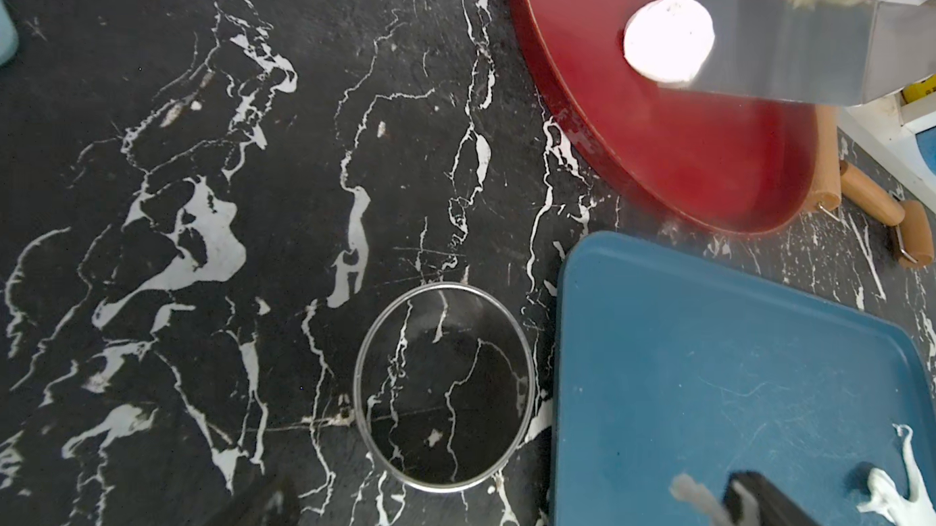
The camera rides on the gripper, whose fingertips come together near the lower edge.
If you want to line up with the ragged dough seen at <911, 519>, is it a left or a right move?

right

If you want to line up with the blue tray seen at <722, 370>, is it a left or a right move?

right

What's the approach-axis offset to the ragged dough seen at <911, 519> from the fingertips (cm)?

approximately 14 cm

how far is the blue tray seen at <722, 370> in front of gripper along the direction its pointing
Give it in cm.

approximately 15 cm

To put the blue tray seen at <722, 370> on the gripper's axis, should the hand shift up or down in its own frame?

down

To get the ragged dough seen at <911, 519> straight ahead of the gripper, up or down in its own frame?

down

